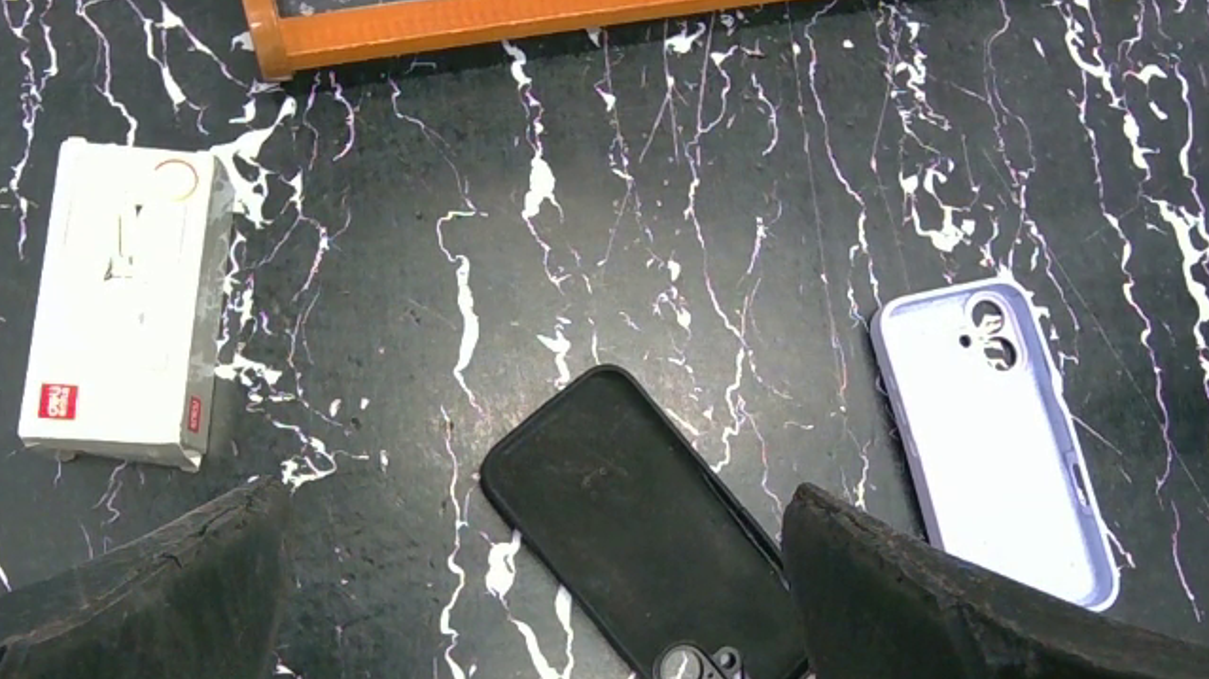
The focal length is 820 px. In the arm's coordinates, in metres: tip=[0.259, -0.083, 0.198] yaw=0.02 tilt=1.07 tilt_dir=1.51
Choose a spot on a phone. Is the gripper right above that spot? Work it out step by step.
Phone: at (600, 481)
Where the gripper would land: (472, 532)
Error right in the picture: about 0.051 m
Error up in the picture: about 0.021 m
Picture right, in the arm's axes = (cos(yaw), sin(yaw)) = (cos(0.02), sin(0.02)) = (1.000, 0.020)
Picture up, in the arm's axes = (-sin(yaw), cos(yaw)) = (-0.020, 1.000)
Move = error right * picture right + error up * picture up = 0.051 * (1.000, 0.020) + 0.021 * (-0.020, 1.000) = (0.051, 0.022) m
Goal = tip + move = (0.259, -0.083) + (0.051, 0.022) = (0.310, -0.061) m
Length of the move = sqrt(0.051^2 + 0.022^2) = 0.056 m
Lined up (within 0.02 m)? 0.056 >= 0.02, so no
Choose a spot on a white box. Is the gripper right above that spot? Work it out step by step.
White box: at (137, 233)
Where the gripper would land: (472, 532)
Error right in the picture: about -0.125 m
Error up in the picture: about 0.105 m
Picture right, in the arm's axes = (cos(yaw), sin(yaw)) = (cos(0.02), sin(0.02)) = (1.000, 0.020)
Picture up, in the arm's axes = (-sin(yaw), cos(yaw)) = (-0.020, 1.000)
Move = error right * picture right + error up * picture up = -0.125 * (1.000, 0.020) + 0.105 * (-0.020, 1.000) = (-0.127, 0.102) m
Goal = tip + move = (0.259, -0.083) + (-0.127, 0.102) = (0.132, 0.019) m
Length of the move = sqrt((-0.127)^2 + 0.102^2) = 0.163 m
Lined up (within 0.02 m)? 0.163 >= 0.02, so no
